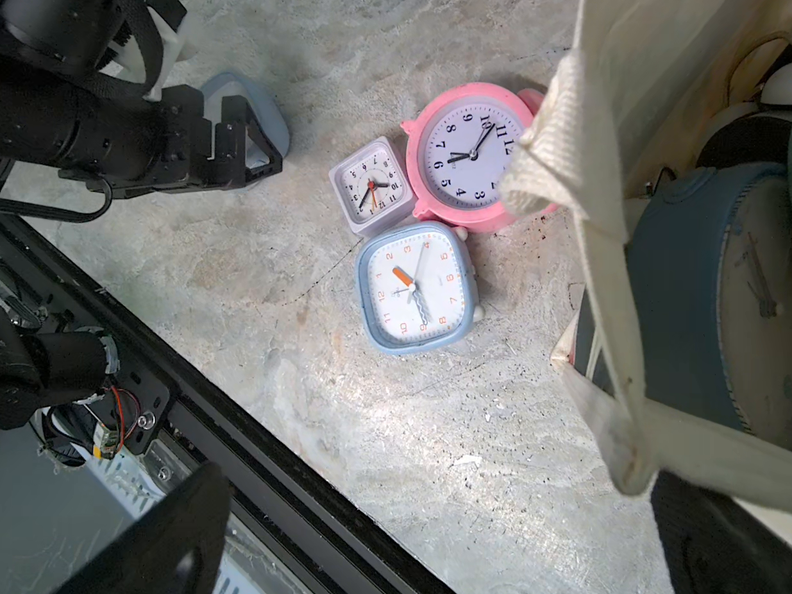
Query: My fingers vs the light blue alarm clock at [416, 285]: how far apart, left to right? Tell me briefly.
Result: Something like 0.016 m to the left.
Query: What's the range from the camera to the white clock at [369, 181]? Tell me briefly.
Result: Around 0.368 m.
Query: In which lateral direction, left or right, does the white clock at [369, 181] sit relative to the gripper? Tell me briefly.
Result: From what I can see, left.
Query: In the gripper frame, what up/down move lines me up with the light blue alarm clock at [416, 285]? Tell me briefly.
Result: The gripper should go 0.096 m down.
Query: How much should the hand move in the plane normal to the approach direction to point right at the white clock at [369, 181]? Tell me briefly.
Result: Go 0.057 m to the left and 0.035 m down.
